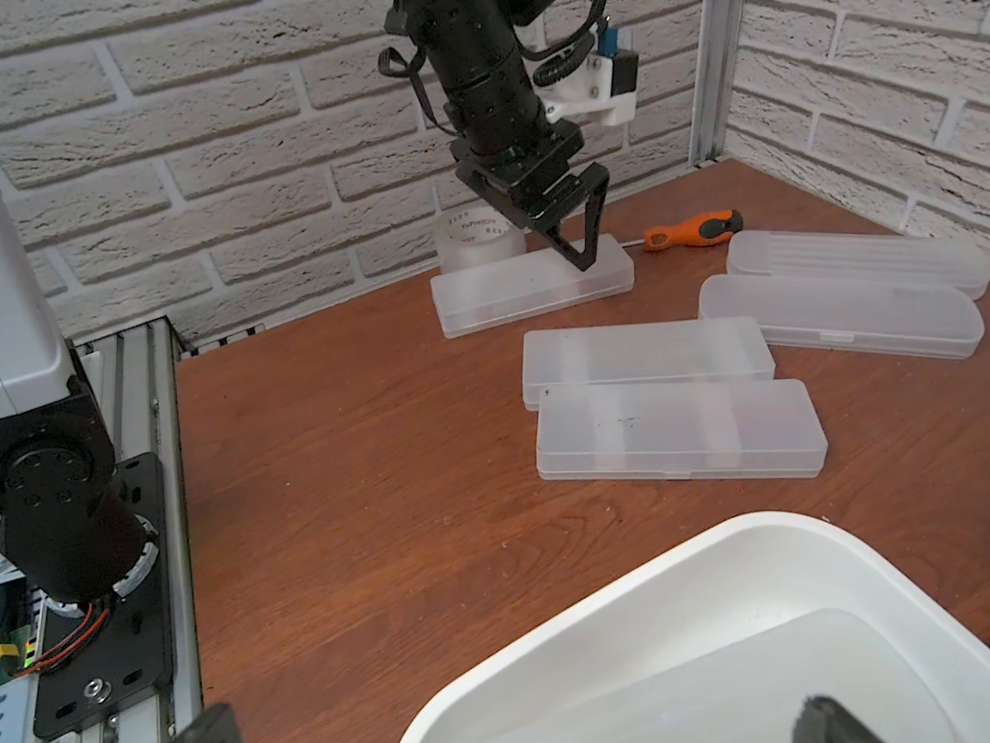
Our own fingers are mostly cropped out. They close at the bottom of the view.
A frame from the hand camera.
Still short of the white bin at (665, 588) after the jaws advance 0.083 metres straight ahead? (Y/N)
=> Y
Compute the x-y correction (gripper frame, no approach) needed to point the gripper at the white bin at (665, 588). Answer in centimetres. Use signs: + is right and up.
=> (6.9, -11.6)
